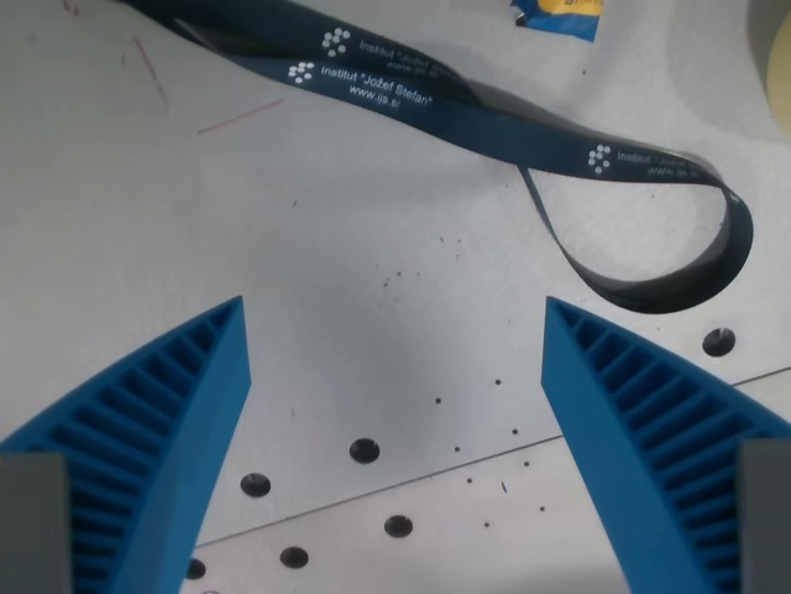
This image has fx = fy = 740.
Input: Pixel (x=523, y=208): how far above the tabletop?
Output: 0.000 metres
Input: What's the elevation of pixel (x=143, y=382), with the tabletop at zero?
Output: 0.265 metres
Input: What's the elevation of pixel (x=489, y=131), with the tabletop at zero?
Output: 0.020 metres
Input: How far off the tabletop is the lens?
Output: 0.367 metres
